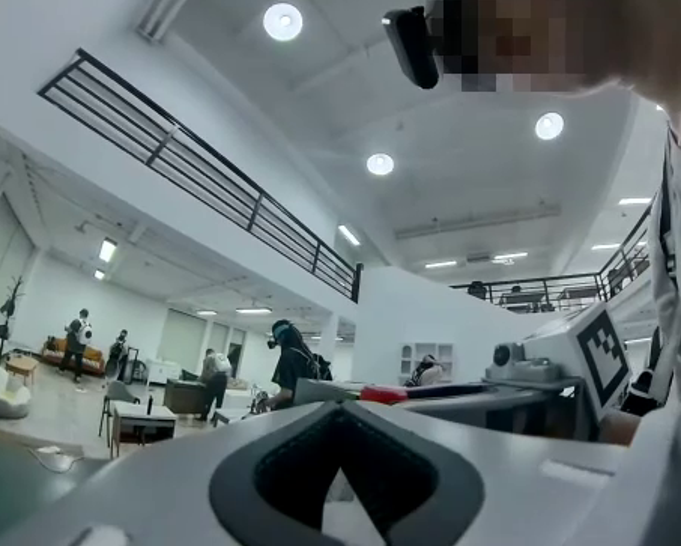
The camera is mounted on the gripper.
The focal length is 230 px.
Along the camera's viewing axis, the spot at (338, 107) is 4.00 meters out.
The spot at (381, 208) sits 6.53 meters from the camera.
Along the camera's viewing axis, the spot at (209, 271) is 3.60 meters out.
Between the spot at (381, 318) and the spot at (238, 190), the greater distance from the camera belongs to the spot at (381, 318).
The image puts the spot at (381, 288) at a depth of 5.21 meters.
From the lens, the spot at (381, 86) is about 3.57 meters away.
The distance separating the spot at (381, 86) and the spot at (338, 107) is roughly 0.91 meters.
